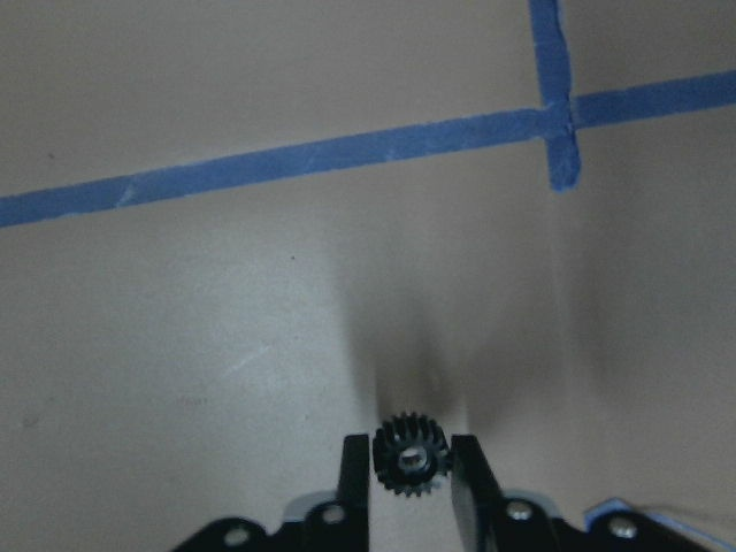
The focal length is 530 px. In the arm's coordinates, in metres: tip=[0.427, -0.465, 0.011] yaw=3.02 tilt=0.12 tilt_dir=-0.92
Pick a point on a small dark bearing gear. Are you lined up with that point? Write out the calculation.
Small dark bearing gear: pixel (409, 445)
Going straight down, the gripper lands at: (409, 468)
Error right in the image ≈ 0.001 m
Error up in the image ≈ 0.011 m
Image right, in the arm's axes = (cos(yaw), sin(yaw)) = (cos(3.02), sin(3.02)) = (-0.993, 0.121)
Image up, in the arm's axes = (-sin(yaw), cos(yaw)) = (-0.121, -0.993)
Move = error right · image right + error up · image up = 0.001 · (-0.993, 0.121) + 0.011 · (-0.121, -0.993) = (-0.002, -0.011) m
Target = tip + move = (0.427, -0.465) + (-0.002, -0.011) = (0.425, -0.476) m
Length of the move = √((-0.002)² + (-0.011)²) = 0.011 m
Lined up (within 0.02 m)? 0.011 < 0.02, so yes
